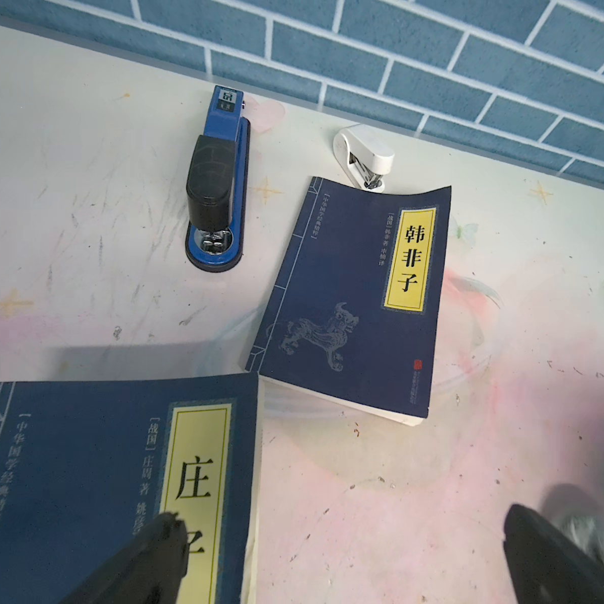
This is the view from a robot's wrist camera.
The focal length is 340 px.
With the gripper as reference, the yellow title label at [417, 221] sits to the right.
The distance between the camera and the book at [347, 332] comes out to 0.254 metres.
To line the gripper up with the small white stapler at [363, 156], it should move 0.017 metres right and 0.075 metres up.
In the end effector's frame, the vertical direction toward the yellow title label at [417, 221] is up.
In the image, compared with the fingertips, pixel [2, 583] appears lower.
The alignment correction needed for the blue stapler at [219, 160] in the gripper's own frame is 0.084 metres left and 0.076 metres up.
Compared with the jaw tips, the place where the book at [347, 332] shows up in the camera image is higher.
